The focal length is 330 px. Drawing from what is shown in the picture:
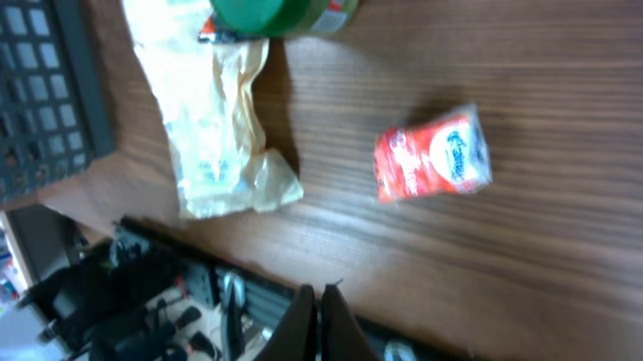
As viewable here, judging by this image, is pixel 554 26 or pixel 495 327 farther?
pixel 495 327

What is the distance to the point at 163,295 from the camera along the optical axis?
1.333 ft

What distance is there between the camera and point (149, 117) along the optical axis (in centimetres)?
40.8

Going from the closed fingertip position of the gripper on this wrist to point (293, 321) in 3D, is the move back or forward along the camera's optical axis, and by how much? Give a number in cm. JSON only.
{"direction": "back", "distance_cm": 2.6}

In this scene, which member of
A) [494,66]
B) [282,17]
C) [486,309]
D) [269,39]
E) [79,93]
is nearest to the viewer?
[282,17]

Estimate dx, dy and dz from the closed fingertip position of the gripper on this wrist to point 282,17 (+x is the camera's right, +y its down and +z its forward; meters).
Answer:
(-0.019, -0.121, 0.078)

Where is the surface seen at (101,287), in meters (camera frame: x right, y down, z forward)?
(-0.233, 0.116, 0.348)

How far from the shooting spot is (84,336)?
319mm

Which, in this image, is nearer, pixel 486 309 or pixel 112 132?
pixel 486 309

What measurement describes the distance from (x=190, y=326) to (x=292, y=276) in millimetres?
161

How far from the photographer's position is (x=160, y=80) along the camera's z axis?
12.55 inches

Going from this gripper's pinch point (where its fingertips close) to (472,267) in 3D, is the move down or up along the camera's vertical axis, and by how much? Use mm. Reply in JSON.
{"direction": "down", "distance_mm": 31}

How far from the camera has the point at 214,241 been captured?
1.370ft

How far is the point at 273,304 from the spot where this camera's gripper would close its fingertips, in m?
0.291

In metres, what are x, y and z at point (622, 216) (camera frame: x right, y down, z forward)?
(0.174, 0.021, 0.185)

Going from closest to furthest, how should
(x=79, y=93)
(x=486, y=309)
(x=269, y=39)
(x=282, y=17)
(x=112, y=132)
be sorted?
(x=282, y=17) → (x=486, y=309) → (x=269, y=39) → (x=79, y=93) → (x=112, y=132)

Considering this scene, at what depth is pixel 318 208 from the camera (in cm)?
30.6

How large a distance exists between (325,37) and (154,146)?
0.288 m

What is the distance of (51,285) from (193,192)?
0.177m

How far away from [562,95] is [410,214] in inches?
4.89

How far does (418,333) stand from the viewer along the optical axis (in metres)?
0.289

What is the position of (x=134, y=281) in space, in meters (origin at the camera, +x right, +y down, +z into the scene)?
(-0.219, 0.121, 0.384)

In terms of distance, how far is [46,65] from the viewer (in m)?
0.388

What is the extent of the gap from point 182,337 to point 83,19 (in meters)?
0.424

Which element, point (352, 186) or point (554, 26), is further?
point (352, 186)

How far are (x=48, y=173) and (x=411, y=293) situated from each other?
1.494ft

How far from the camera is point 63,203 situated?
0.677 meters
